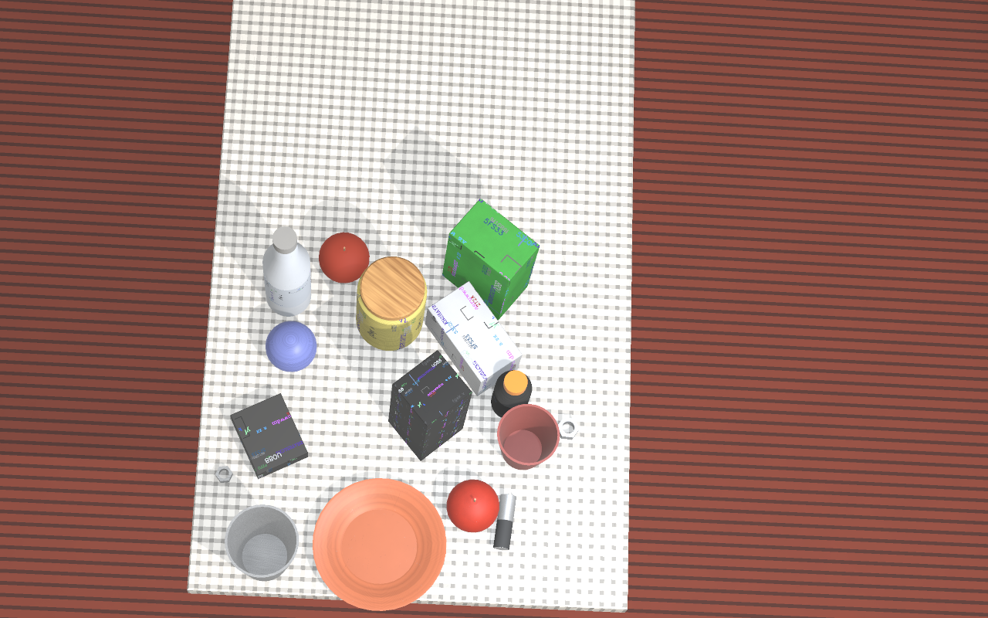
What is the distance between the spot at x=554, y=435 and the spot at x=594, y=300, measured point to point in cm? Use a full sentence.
The vector from the spot at x=554, y=435 to the spot at x=594, y=300 has a length of 22 cm.

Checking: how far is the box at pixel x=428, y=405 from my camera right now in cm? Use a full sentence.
The camera sees the box at pixel x=428, y=405 at a depth of 243 cm.

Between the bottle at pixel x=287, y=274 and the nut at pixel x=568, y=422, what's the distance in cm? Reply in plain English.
Straight-line distance, the bottle at pixel x=287, y=274 to the nut at pixel x=568, y=422: 42 cm.

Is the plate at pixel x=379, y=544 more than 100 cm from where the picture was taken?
yep

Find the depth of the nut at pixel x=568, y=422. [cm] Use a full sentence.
The camera sees the nut at pixel x=568, y=422 at a depth of 263 cm.

